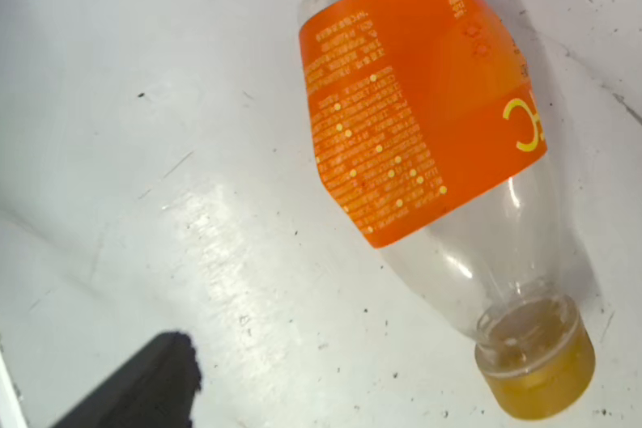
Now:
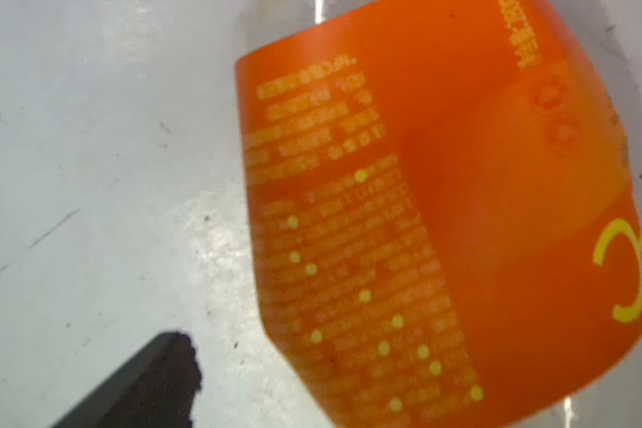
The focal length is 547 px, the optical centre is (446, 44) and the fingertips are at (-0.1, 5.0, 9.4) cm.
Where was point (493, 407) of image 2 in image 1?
[452, 196]
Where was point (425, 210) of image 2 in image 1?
[409, 97]
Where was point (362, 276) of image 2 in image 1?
[376, 137]
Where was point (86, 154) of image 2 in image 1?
[198, 114]
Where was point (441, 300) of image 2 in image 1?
[421, 145]
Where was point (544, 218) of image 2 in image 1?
[473, 94]
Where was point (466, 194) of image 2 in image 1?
[431, 85]
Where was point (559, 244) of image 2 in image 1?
[482, 108]
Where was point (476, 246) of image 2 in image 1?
[437, 113]
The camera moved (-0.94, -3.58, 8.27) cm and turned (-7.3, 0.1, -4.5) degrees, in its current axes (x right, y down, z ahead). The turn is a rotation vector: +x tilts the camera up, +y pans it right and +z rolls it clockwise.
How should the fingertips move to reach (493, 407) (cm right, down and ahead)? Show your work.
Same point in image 1: (452, 196)
Lens distortion: small
With the camera's turn undone = (452, 196) rotated by (7.3, -0.1, 4.5) degrees = (442, 123)
Shift in y = 123 - 407 = -284 px
Pixels from centre = 123 - 44 = 79 px
Depth = (focal length * move down - pixels from centre * move ahead) / shift = (547 * (-3.58) - 79 * 8.27) / (-284) = (-1958.26 - 653.33) / (-284) = -2611.59 / (-284) = 9.2 cm
Right of the camera ~ 0.8 cm
Down from the camera ~ 5.7 cm
Offset = (right, down, depth) - fingertips = (0.8, 5.7, 9.2) - (-0.1, 5.0, 9.4) = (0.9, 0.7, -0.2) cm
Would closing now pinch that exact spot? yes
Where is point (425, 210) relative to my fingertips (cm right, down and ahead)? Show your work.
Same point in image 1: (409, 97)
Lens distortion: small
With the camera's turn undone = (409, 97) rotated by (7.3, -0.1, 4.5) degrees = (407, 24)
Shift in y = 24 - 210 = -186 px
Pixels from centre = 24 - 44 = -20 px
Depth = (focal length * move down - pixels from centre * move ahead) / shift = (547 * (-3.58) - (-20) * 8.27) / (-186) = (-1958.26 - (-165.4)) / (-186) = -1792.86 / (-186) = 9.6 cm
Right of the camera = (x - centre x) * depth / focal length = (425 - 446) * 9.6 / 547 = -0.4 cm
Down from the camera = (y - centre y) * depth / focal length = (210 - 44) * 9.6 / 547 = 2.9 cm
Offset = (right, down, depth) - fingertips = (-0.4, 2.9, 9.6) - (-0.1, 5.0, 9.4) = (-0.3, -2.1, 0.2) cm
Would closing now pinch that exact spot? no
